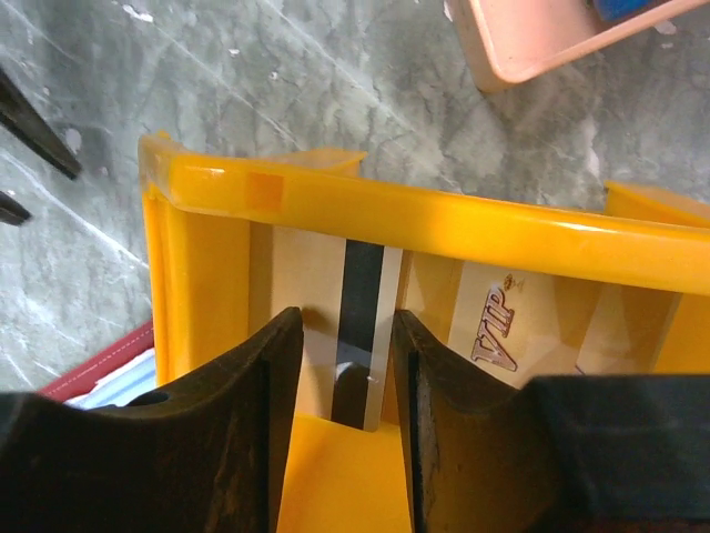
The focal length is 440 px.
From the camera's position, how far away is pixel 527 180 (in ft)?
0.465

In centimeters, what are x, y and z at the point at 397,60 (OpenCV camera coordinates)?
(1.1, -6.4, 13.6)

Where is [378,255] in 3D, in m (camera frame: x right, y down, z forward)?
(0.005, -0.003, 0.148)

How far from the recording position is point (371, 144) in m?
0.146

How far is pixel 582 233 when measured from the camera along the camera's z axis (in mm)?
71

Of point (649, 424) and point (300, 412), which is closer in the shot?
point (649, 424)

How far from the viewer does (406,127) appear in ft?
0.467

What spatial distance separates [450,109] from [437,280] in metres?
0.055

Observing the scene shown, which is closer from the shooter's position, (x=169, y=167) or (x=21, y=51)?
(x=169, y=167)

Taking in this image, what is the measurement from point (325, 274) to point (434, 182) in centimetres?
4.9

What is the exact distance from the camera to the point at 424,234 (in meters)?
0.075

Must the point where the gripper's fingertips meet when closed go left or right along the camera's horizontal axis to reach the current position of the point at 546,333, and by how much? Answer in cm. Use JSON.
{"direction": "right", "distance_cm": 6.5}

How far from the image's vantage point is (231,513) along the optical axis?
0.073 metres

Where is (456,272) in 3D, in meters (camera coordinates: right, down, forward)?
(0.031, 0.003, 0.145)

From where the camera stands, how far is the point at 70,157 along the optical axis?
0.409 ft

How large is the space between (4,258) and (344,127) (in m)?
0.155

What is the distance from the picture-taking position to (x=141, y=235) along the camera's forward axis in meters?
0.169

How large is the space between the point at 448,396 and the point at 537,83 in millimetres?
106

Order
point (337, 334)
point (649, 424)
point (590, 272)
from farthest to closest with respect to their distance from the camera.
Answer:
point (337, 334) → point (590, 272) → point (649, 424)

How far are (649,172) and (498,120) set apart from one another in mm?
50

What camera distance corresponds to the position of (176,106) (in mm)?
151

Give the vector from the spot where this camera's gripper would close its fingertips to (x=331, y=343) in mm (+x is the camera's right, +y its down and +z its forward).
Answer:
(-9, 13, 15)

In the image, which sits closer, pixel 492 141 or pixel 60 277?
pixel 492 141

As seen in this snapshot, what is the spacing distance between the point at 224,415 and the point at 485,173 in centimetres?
11.1

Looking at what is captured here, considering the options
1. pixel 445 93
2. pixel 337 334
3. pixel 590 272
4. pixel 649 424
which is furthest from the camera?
pixel 337 334

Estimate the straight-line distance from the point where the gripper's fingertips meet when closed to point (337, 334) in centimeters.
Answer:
1.7

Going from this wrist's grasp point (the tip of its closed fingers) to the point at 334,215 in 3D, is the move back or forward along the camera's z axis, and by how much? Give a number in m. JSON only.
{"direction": "back", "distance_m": 0.072}
